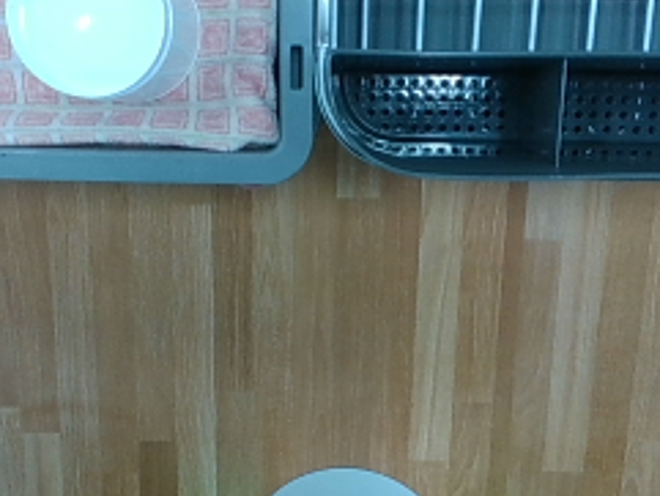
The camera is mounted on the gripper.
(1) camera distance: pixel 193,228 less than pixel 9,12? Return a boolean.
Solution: false
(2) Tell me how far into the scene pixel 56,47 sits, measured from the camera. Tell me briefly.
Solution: 34.4 centimeters, roughly.
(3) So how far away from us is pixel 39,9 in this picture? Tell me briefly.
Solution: I'd say 34.2 centimeters.
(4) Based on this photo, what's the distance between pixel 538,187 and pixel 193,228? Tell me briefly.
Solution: Straight line: 22.1 centimeters.
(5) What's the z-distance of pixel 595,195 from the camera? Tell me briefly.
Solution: Estimated at 53.1 centimeters.
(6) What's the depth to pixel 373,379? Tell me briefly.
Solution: Somewhere near 56.6 centimeters.
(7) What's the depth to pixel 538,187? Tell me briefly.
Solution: Roughly 53.1 centimeters from the viewpoint.
